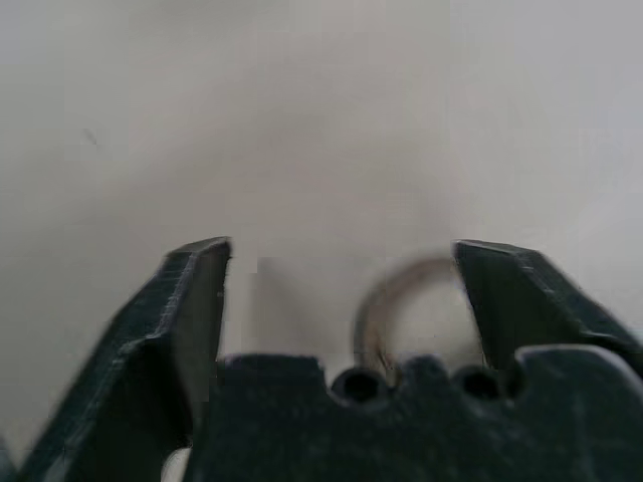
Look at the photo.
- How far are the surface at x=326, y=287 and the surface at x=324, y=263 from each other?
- about 0.7 centimetres
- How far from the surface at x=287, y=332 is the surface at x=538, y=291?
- about 6.8 centimetres
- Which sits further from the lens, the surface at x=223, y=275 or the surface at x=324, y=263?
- the surface at x=324, y=263
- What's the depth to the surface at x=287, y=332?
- about 11.4 centimetres
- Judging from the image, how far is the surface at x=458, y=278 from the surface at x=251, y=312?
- about 5.9 centimetres
